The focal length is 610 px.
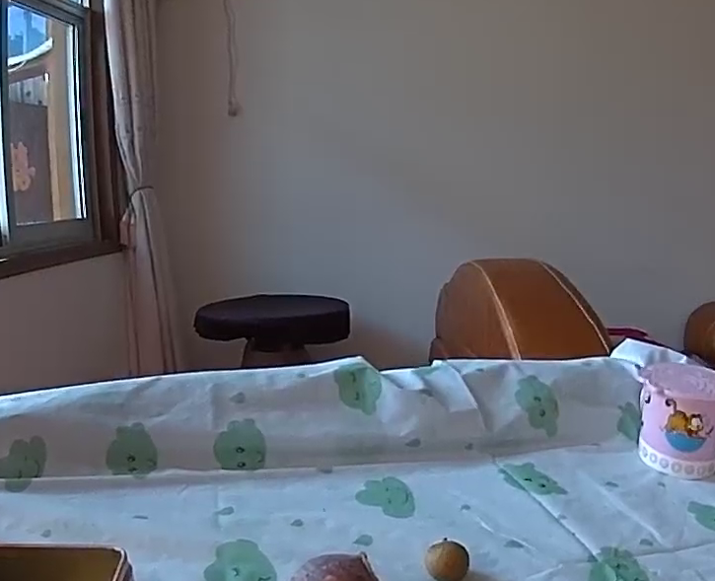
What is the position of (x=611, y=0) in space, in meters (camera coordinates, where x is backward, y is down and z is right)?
(-2.467, -1.451, 1.225)

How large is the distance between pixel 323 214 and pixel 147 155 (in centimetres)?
79.9

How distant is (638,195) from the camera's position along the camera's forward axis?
2570 mm

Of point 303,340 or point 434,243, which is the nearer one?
point 303,340

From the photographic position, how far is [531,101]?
2561 mm

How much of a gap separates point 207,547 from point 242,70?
259.4 centimetres

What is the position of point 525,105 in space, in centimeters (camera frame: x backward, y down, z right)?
(-256.4, -86.1, 75.6)

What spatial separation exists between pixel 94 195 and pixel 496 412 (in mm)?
2162

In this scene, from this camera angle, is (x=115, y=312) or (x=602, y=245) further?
(x=602, y=245)

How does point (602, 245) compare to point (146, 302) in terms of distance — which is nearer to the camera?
point (146, 302)

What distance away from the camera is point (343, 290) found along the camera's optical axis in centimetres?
270.3

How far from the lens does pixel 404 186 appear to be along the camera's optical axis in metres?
2.643

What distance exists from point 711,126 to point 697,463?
104.55 inches

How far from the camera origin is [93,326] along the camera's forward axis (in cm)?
215.0

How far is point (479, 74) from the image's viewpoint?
2562 millimetres

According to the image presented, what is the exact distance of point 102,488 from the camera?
416 millimetres

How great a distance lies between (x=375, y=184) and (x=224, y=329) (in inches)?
37.66

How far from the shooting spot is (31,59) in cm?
194.6

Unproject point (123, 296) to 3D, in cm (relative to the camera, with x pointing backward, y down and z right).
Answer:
(-240.2, -0.3, -96.7)

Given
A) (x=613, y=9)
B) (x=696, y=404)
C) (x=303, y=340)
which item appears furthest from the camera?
(x=613, y=9)

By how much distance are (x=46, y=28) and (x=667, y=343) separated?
2.993 m

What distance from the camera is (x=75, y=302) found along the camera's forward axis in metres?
2.025

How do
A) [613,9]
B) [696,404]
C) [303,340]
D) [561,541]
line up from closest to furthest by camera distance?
[561,541] → [696,404] → [303,340] → [613,9]
